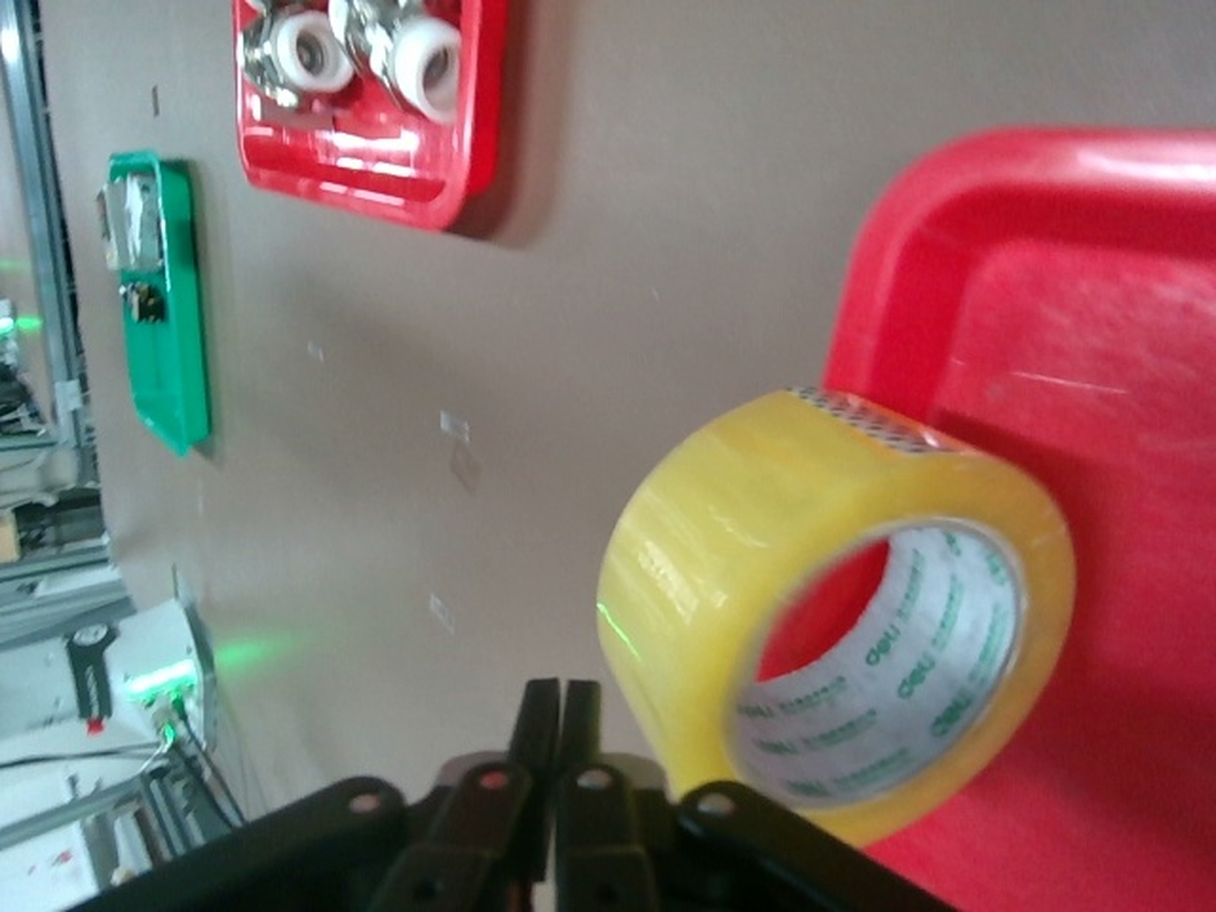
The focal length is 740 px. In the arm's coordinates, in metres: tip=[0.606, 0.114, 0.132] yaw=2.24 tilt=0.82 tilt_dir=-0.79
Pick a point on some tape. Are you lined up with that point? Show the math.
Tape: at (760, 494)
Going straight down, the gripper lands at: (634, 691)
Error right in the image ≈ 0.023 m
Error up in the image ≈ 0.050 m
Image right, in the arm's axes = (cos(yaw), sin(yaw)) = (cos(2.24), sin(2.24)) = (-0.620, 0.784)
Image up, in the arm's axes = (-sin(yaw), cos(yaw)) = (-0.784, -0.620)
Move = error right × image right + error up × image up = 0.023 × (-0.620, 0.784) + 0.050 × (-0.784, -0.620) = (-0.053, -0.013) m
Goal = tip + move = (0.606, 0.114) + (-0.053, -0.013) = (0.553, 0.101) m
Length of the move = √((-0.053)² + (-0.013)²) = 0.055 m
Lined up (within 0.02 m)? 0.055 ≥ 0.02, so no
